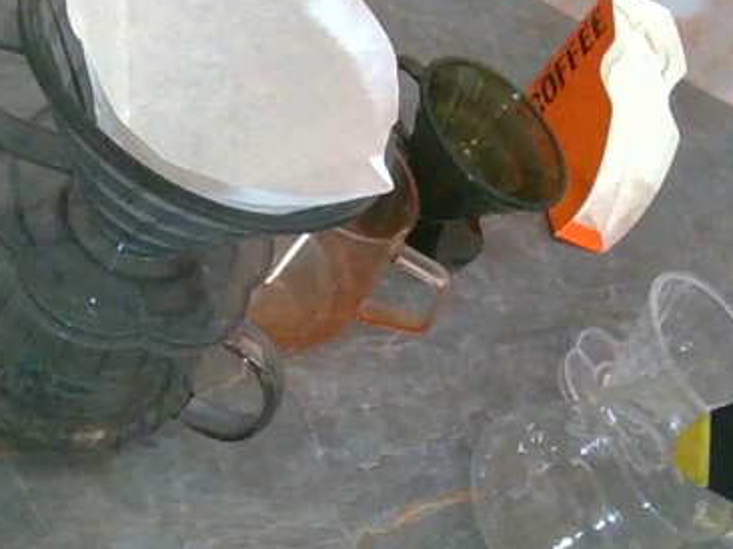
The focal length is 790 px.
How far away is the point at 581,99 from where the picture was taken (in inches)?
21.90

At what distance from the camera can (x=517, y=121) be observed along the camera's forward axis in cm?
47.9

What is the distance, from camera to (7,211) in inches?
9.23

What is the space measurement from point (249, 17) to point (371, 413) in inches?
9.46

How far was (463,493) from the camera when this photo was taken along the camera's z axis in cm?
40.8

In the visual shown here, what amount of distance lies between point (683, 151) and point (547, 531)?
1.618 ft

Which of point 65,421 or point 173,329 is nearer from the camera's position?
point 173,329

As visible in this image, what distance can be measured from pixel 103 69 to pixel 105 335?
0.098 m

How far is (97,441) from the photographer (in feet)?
0.976

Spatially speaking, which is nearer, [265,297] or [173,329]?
[173,329]

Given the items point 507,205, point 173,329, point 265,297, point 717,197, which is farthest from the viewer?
point 717,197

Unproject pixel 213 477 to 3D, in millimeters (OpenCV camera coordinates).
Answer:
(-66, 87, 336)

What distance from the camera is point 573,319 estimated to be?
21.19 inches

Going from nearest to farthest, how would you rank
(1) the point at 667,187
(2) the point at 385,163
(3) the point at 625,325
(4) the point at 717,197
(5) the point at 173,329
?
(2) the point at 385,163 → (5) the point at 173,329 → (3) the point at 625,325 → (1) the point at 667,187 → (4) the point at 717,197

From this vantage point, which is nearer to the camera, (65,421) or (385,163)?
(385,163)

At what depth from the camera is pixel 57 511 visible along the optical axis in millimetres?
294

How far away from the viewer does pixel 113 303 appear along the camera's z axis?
241 millimetres

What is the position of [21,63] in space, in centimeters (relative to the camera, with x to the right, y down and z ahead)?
(-17.2, -10.5, 38.9)

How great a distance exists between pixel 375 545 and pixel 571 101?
0.353 meters

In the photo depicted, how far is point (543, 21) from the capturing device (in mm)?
756

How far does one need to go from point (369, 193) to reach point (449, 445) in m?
0.256

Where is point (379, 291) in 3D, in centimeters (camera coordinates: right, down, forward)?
(0.7, 1.0, 44.7)

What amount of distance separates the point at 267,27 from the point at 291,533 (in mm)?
224
